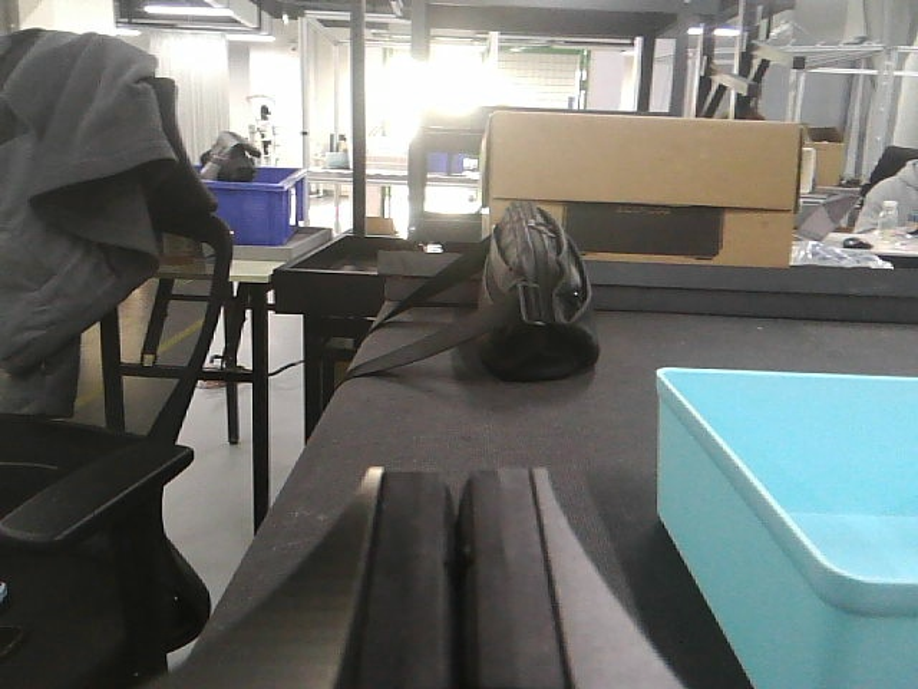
### How long is it, the cardboard box at pixel (667, 190)?
At its longest, the cardboard box at pixel (667, 190) measures roughly 44.0 cm.

